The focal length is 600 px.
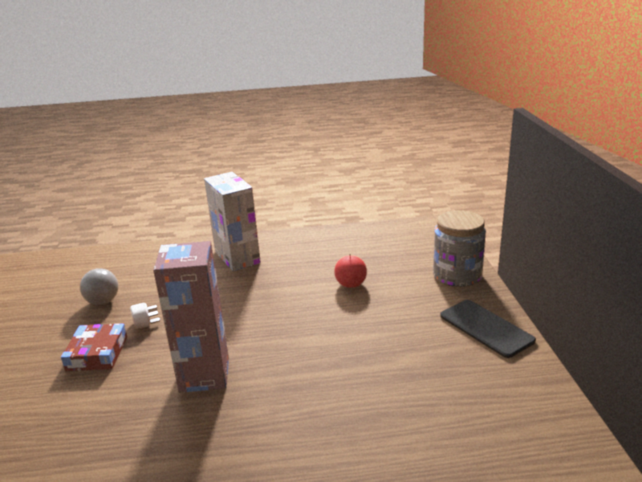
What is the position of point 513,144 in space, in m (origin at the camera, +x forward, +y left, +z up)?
(1.274, -0.411, 0.207)

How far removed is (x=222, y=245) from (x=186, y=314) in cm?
38.7

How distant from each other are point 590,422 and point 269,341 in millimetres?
474

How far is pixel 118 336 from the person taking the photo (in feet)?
3.089

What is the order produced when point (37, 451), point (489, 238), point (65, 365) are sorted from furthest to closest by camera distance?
point (489, 238), point (65, 365), point (37, 451)

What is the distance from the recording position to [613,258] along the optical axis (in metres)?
0.926

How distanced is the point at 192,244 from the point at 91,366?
26.9 centimetres

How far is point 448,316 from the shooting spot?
97.4 cm

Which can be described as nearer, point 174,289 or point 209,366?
point 174,289

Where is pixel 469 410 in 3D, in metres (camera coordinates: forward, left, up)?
(0.796, -0.199, -0.226)

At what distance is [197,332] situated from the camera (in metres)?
0.811

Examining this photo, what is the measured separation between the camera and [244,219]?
3.699ft

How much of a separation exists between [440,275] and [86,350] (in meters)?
0.605

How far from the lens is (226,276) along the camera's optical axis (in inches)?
44.99

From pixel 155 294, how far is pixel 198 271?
366 mm

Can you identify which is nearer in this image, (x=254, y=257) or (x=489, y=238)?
(x=254, y=257)

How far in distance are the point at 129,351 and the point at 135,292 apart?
0.607 ft

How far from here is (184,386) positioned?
0.851 m

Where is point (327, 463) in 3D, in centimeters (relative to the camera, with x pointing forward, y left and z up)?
(72.8, -0.7, -27.2)

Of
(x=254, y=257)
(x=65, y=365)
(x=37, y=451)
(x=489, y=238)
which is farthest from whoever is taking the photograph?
(x=489, y=238)

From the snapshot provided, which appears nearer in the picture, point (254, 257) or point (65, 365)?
point (65, 365)

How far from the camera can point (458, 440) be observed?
75.0cm

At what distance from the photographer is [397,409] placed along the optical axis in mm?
804
